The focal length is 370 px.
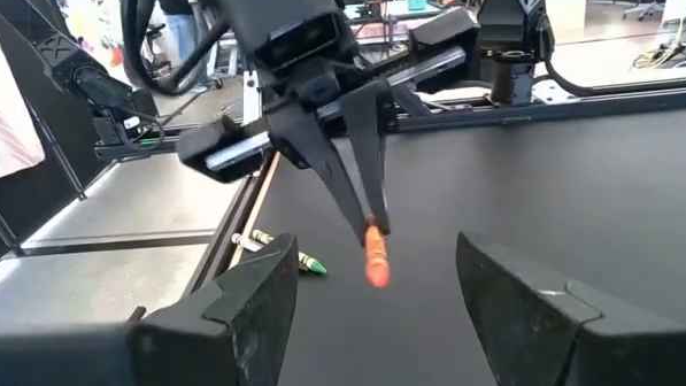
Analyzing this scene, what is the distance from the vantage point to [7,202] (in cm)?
177.4

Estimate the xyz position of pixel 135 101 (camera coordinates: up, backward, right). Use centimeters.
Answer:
(14.0, -57.2, -32.0)

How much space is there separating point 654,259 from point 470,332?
0.160 metres

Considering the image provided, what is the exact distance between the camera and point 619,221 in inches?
12.54

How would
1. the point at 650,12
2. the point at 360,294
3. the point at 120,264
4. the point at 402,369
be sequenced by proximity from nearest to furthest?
the point at 402,369 < the point at 360,294 < the point at 120,264 < the point at 650,12

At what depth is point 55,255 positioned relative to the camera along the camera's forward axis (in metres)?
1.797

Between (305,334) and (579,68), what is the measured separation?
388.4 cm

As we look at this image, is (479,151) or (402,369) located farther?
(479,151)

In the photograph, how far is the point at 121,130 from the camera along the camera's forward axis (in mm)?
552

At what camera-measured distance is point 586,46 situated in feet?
12.768

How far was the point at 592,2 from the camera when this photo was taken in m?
4.564

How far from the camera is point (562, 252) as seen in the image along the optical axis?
0.293 m

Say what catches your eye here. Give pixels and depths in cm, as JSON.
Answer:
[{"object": "green crayon", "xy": [310, 263], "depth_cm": 30.0}]

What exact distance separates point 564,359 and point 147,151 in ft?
2.025

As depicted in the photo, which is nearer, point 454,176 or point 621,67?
point 454,176

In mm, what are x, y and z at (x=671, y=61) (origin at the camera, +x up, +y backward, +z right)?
(1093, -3078, 2734)

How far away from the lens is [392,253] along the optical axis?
12.45 inches

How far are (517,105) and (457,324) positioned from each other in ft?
1.274
